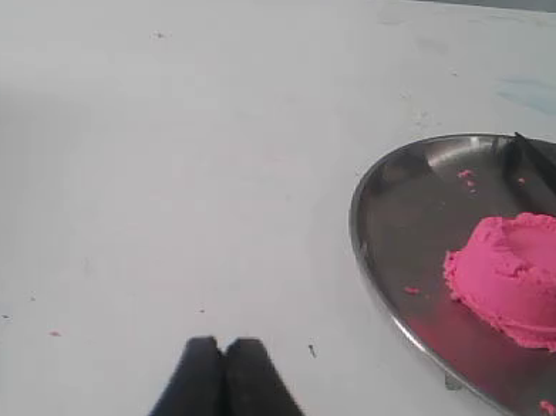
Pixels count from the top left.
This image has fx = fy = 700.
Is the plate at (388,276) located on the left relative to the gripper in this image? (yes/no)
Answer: no
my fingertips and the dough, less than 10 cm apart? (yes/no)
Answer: no
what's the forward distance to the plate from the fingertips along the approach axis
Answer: The along-axis distance from the fingertips to the plate works out to 23.1 cm.
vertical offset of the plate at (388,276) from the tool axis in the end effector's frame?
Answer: In the gripper's frame, the vertical correction needed to align with the plate at (388,276) is 9.4 cm down.
